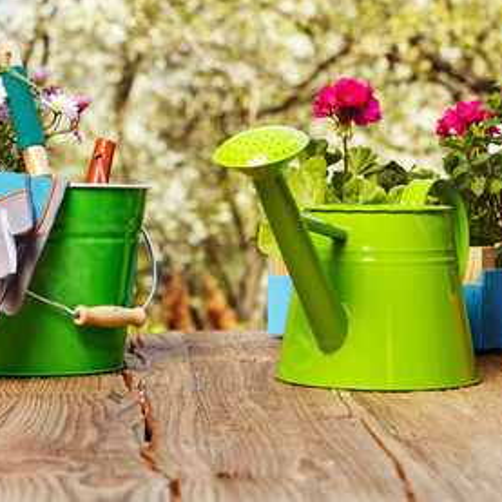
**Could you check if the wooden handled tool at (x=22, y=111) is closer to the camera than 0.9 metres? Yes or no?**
no

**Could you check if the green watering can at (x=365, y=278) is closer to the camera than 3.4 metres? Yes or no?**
yes

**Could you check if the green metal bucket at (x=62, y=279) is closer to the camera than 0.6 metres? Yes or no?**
no

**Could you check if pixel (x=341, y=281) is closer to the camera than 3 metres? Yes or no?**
yes

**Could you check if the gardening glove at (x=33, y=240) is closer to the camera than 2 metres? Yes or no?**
yes

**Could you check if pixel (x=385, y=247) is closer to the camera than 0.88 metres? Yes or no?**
no

